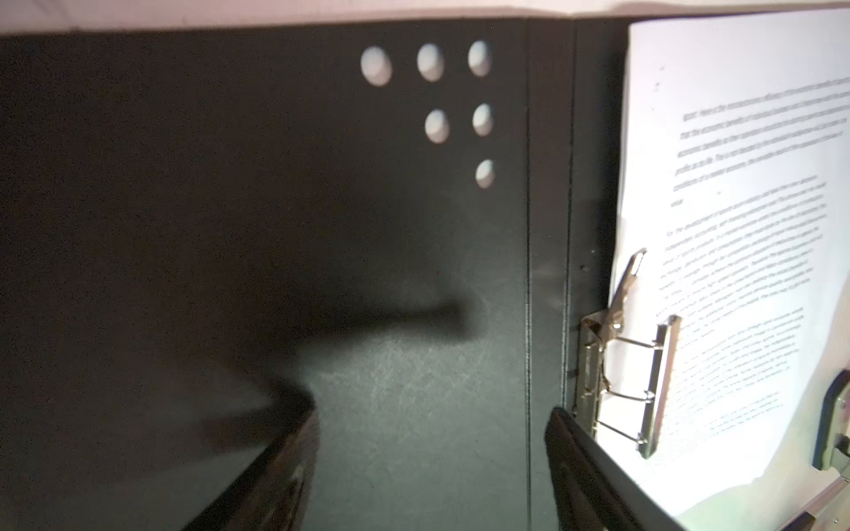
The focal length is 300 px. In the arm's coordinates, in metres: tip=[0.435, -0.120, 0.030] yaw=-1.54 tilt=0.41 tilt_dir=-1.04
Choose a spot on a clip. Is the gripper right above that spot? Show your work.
Clip: pixel (658, 382)
Spot straight below the gripper: (408, 400)
Error right in the picture ≈ 0.101 m
Error up in the picture ≈ -0.004 m
Picture right, in the arm's axes = (cos(yaw), sin(yaw)) = (cos(-1.54), sin(-1.54)) = (0.031, -1.000)
Picture up, in the arm's axes = (-sin(yaw), cos(yaw)) = (1.000, 0.031)
Move = error right × picture right + error up × picture up = 0.101 × (0.031, -1.000) + (-0.004) × (1.000, 0.031) = (-0.001, -0.101) m
Target = tip + move = (0.435, -0.120) + (-0.001, -0.101) = (0.434, -0.221) m
Length of the move = √((-0.001)² + (-0.101)²) = 0.101 m
Lined up (within 0.02 m)? 0.101 ≥ 0.02, so no
